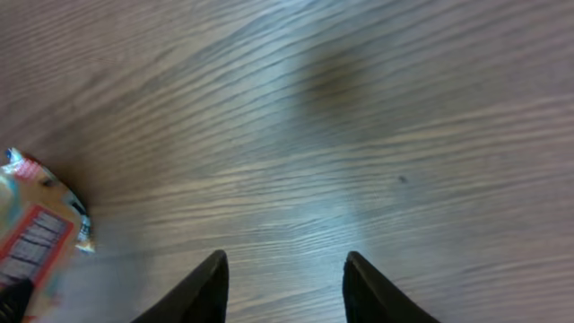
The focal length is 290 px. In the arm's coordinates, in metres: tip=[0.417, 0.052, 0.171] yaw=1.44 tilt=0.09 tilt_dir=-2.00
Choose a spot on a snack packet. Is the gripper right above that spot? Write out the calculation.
Snack packet: pixel (45, 220)
Where the gripper would land: (303, 121)
Error right in the picture: about -0.231 m
Error up in the picture: about -0.086 m
Picture right, in the arm's axes = (cos(yaw), sin(yaw)) = (cos(1.44), sin(1.44)) = (0.130, 0.991)
Picture up, in the arm's axes = (-sin(yaw), cos(yaw)) = (-0.991, 0.130)
Move = error right * picture right + error up * picture up = -0.231 * (0.130, 0.991) + (-0.086) * (-0.991, 0.130) = (0.055, -0.240) m
Goal = tip + move = (0.417, 0.052) + (0.055, -0.240) = (0.472, -0.188) m
Distance to move = sqrt(0.055^2 + (-0.240)^2) = 0.246 m
Lined up (within 0.02 m)? 0.246 >= 0.02, so no
